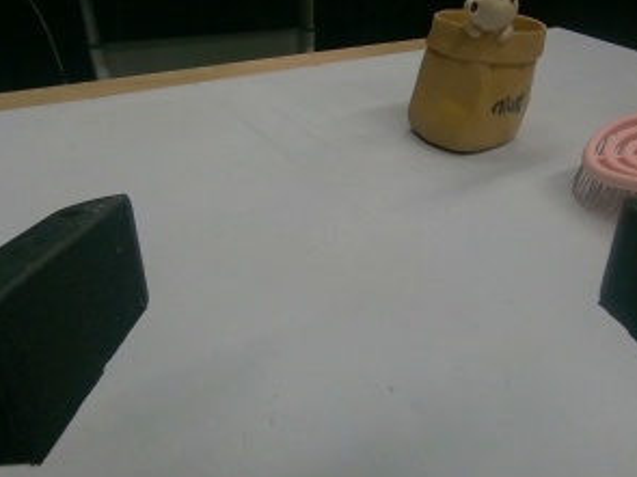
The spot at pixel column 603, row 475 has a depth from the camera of 0.139 meters.
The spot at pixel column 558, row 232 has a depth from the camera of 0.243 meters.
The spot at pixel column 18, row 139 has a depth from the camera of 0.307 meters.
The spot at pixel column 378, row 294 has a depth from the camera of 0.202 meters.
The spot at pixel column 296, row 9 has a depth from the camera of 1.764 meters.
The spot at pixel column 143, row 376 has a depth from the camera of 0.166 meters.
